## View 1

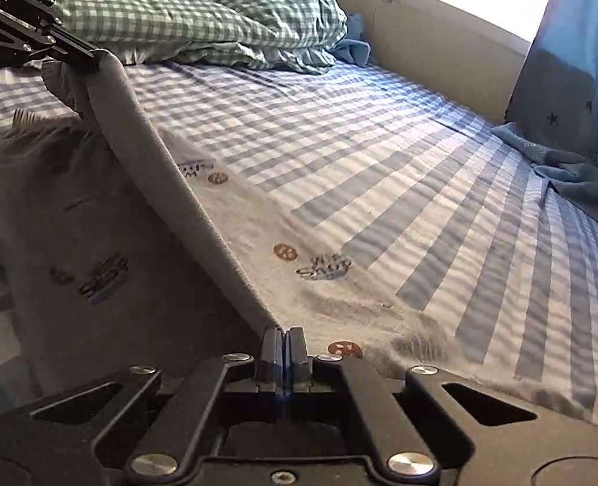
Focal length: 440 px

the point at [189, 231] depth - 22 cm
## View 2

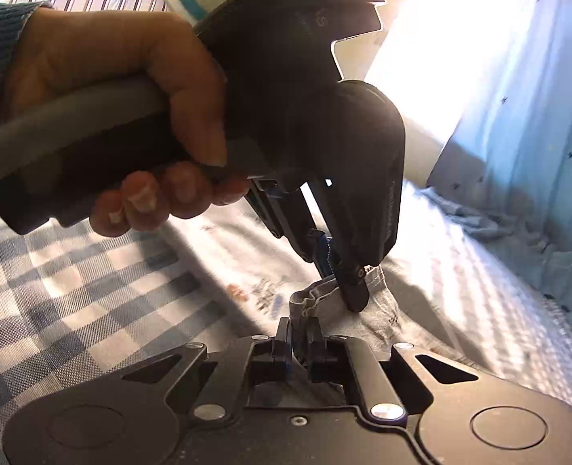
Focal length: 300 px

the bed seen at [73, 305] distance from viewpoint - 14 cm
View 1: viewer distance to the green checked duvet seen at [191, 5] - 70 cm
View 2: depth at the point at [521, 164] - 108 cm
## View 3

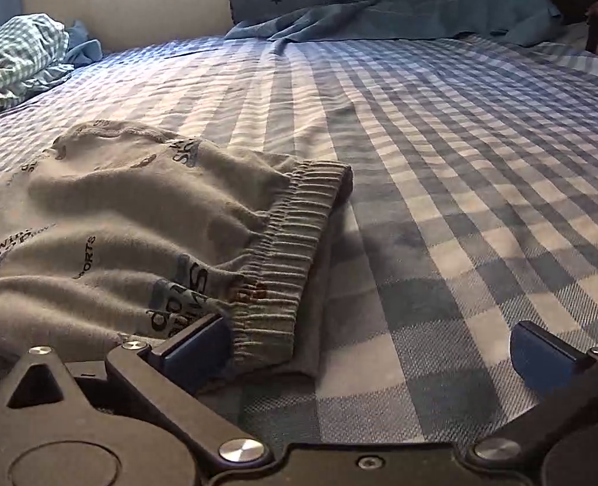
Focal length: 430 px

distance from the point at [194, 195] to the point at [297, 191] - 5 cm
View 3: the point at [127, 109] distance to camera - 55 cm
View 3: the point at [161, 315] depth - 17 cm
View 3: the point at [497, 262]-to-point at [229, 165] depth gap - 4 cm
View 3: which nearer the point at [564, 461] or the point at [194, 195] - the point at [564, 461]
